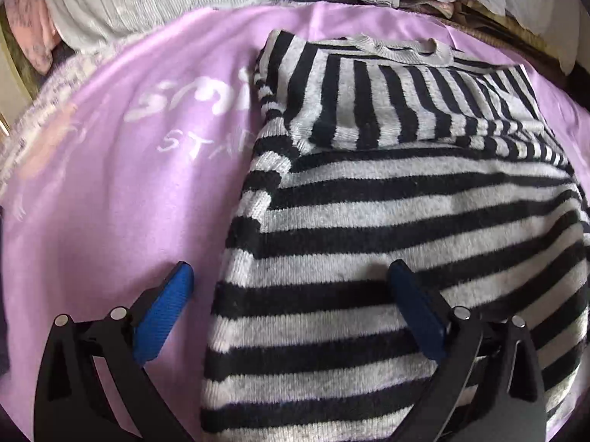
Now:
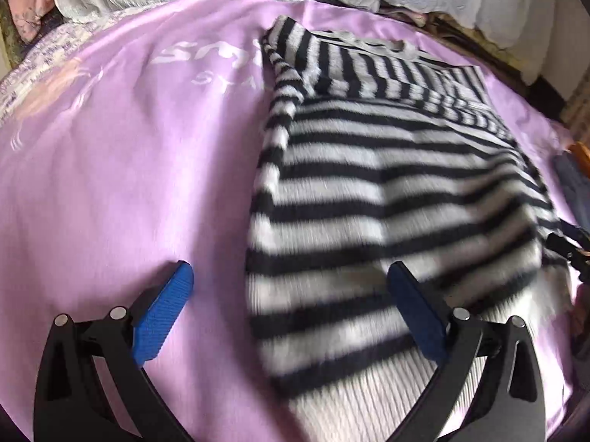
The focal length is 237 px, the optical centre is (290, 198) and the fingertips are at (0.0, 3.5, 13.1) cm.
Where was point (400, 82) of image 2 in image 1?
[435, 114]
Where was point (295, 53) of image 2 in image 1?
[287, 86]
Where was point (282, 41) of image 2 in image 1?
[273, 68]
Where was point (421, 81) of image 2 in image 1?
[464, 103]
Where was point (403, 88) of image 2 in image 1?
[440, 123]
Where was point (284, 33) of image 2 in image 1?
[277, 55]
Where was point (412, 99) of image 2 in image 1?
[452, 136]
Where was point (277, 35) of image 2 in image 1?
[268, 58]
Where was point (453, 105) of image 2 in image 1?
[503, 132]
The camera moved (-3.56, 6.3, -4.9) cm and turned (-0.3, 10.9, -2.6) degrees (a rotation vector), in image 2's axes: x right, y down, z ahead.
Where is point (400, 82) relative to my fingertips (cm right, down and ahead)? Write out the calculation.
Match in image 1: (435, 114)
Lens distortion: too large to triangulate
Estimated depth ≈ 20.8 cm
Right of the camera ≈ 11.6 cm
Down from the camera ≈ -12.2 cm
Offset = (right, down, depth) - fingertips = (11.6, -12.2, 20.8) - (0.0, 3.5, 13.1) = (11.6, -15.7, 7.7) cm
If I closed now, would that point be between the fingertips? no
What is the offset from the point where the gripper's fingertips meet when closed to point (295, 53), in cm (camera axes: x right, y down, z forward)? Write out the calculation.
Match in image 1: (287, 86)
Lens distortion: large, but it has little effect on this depth
With the camera's turn undone = (287, 86) rotated by (0.3, -10.9, 2.6) degrees = (246, 81)
Disparity in x = 246 - 295 = -49 px
Pixels from centre = 246 - 290 = -44 px
Depth = (focal length × move right - pixels from centre × move ahead) / disparity = (237 × (-3.56) - (-44) × (-4.9)) / (-49) = (-843.72 - 215.6) / (-49) = -1059.32 / (-49) = 21.6 cm
Right of the camera ≈ 0.6 cm
Down from the camera ≈ -15.3 cm
Offset = (right, down, depth) - fingertips = (0.6, -15.3, 21.6) - (0.0, 3.5, 13.1) = (0.6, -18.8, 8.5) cm
If I closed now, would that point be between the fingertips? no
